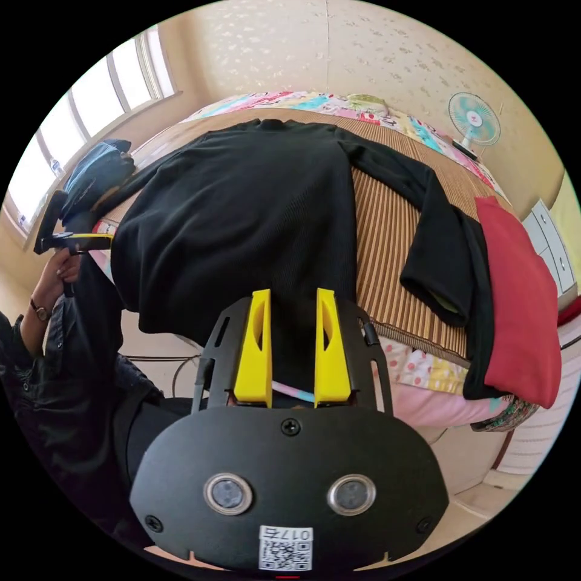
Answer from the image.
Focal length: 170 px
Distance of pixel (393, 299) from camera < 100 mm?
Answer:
no
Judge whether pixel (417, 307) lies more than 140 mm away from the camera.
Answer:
yes
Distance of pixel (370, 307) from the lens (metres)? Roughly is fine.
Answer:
0.21 m
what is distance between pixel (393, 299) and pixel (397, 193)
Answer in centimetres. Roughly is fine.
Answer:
27 cm
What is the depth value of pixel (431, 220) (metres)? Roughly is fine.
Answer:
0.22 m
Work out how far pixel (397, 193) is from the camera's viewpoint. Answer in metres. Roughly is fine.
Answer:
0.30 m
